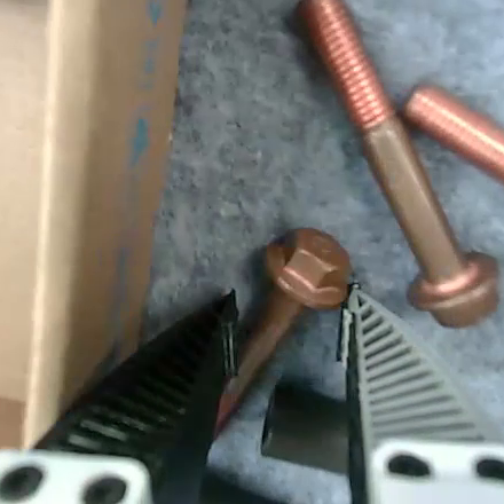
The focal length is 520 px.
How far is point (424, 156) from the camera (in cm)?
11.5
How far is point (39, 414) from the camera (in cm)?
8.1
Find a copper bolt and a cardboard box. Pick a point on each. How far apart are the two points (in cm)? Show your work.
Copper bolt: pixel (456, 283), depth ≈ 11.1 cm
Cardboard box: pixel (52, 211), depth ≈ 7.0 cm
Gap in the image plane ≈ 7.1 cm
Depth gap = 11.1 − 7.0 = 4.1 cm
Straight-line distance = √(gap in the image plane² + depth gap²) = √(7.1² + 4.1²) = 8.2 cm
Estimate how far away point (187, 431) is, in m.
0.09
